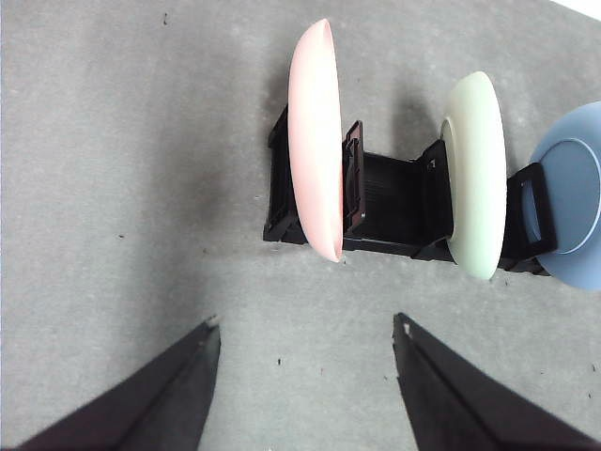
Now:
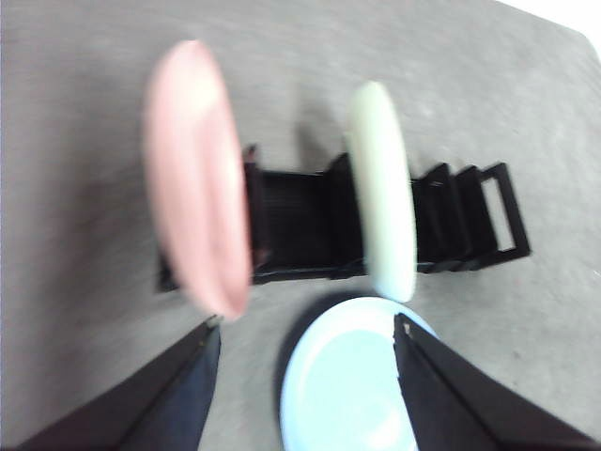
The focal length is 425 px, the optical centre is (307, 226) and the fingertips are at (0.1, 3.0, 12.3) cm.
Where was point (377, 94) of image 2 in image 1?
[483, 82]
